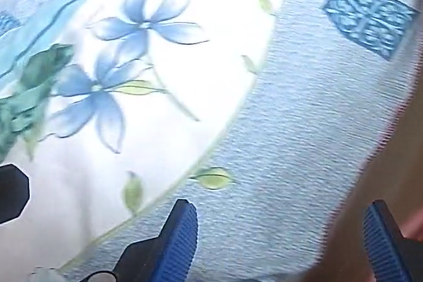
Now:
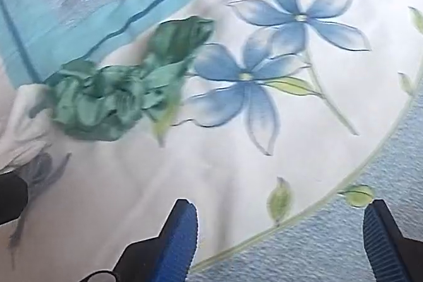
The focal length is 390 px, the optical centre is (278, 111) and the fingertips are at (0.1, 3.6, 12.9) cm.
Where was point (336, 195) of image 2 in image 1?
[187, 180]
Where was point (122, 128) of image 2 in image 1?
[2, 151]
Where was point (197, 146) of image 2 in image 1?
[58, 155]
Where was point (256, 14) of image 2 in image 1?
[108, 30]
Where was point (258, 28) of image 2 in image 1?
[108, 42]
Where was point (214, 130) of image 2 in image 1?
[70, 139]
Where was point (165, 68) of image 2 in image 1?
[27, 93]
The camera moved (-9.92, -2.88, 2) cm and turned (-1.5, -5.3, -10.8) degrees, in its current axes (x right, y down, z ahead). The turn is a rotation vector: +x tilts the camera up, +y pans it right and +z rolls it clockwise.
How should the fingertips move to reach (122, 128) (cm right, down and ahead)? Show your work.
Same point in image 1: (2, 151)
Lens distortion: too large to triangulate
Estimated depth: about 28.7 cm
Right of the camera: about -12.2 cm
Down from the camera: about 1.3 cm
Offset = (right, down, depth) - fingertips = (-12.2, 1.3, 28.7) - (0.1, 3.6, 12.9) = (-12.3, -2.3, 15.8) cm
Would closing now pinch that exact spot? no
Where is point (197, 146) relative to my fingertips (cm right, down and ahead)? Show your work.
Same point in image 1: (58, 155)
Lens distortion: too large to triangulate
Estimated depth: about 28.1 cm
Right of the camera = (x - centre x) * depth / focal length = (197 - 278) * 28.1 / 390 = -5.8 cm
Down from the camera = (y - centre y) * depth / focal length = (146 - 111) * 28.1 / 390 = 2.5 cm
Offset = (right, down, depth) - fingertips = (-5.8, 2.5, 28.1) - (0.1, 3.6, 12.9) = (-5.9, -1.1, 15.2) cm
Would closing now pinch that exact spot? no
